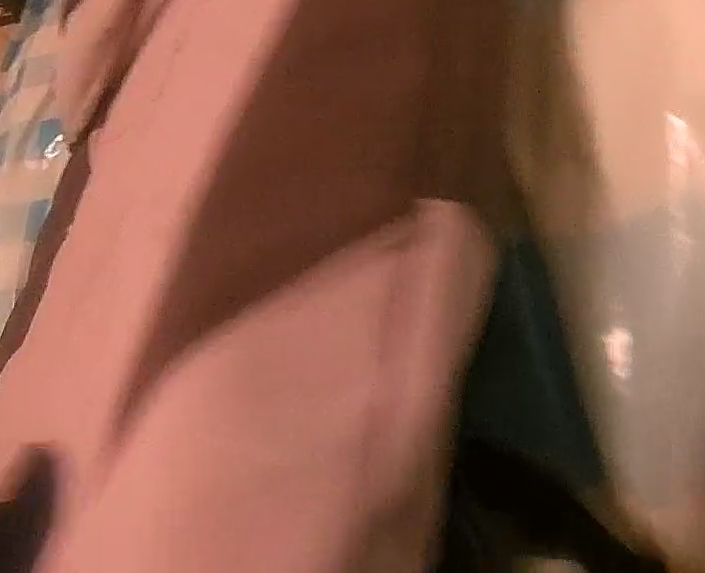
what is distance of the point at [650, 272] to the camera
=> About 106 millimetres
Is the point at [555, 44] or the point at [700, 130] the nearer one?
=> The point at [700, 130]
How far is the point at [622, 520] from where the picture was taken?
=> About 112 millimetres
